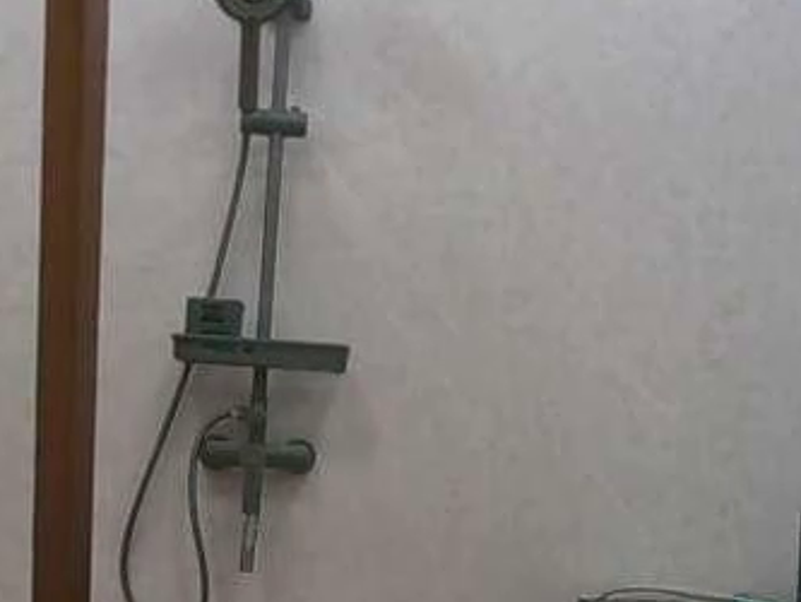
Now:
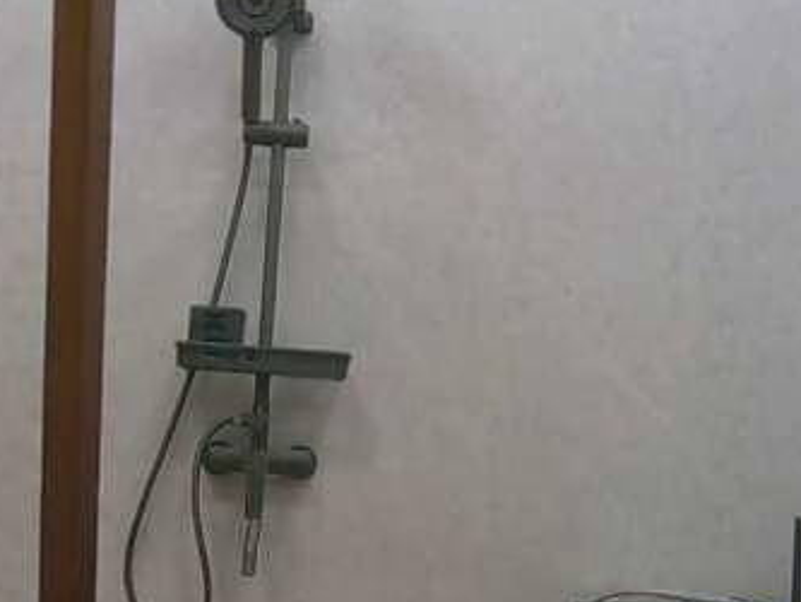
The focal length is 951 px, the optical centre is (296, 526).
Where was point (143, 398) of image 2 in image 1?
[139, 392]
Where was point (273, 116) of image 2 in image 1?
[270, 105]
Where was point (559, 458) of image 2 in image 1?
[560, 452]
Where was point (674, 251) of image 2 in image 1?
[678, 242]
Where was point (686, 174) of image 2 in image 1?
[690, 164]
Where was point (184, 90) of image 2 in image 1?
[179, 78]
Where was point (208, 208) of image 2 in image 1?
[204, 198]
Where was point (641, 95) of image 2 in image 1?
[644, 83]
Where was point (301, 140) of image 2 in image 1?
[300, 129]
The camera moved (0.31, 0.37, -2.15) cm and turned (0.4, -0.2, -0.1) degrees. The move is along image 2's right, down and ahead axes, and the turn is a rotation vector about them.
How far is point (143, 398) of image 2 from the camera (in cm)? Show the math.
Match in image 1: (139, 392)
Lens distortion: small
Corrected for the turn = (139, 392) rotated by (-0.4, 0.2, 0.1) degrees = (143, 399)
Disparity in y = 399 − 398 = 1 px, too small to triangulate
Estimated depth ≈ 161.7 cm
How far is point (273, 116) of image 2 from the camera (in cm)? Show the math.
Match in image 1: (270, 105)
Lens distortion: small
Corrected for the turn = (270, 105) rotated by (-0.4, 0.2, 0.1) degrees = (274, 113)
Disparity in y = 113 − 116 = -3 px, too small to triangulate
Estimated depth ≈ 152.7 cm
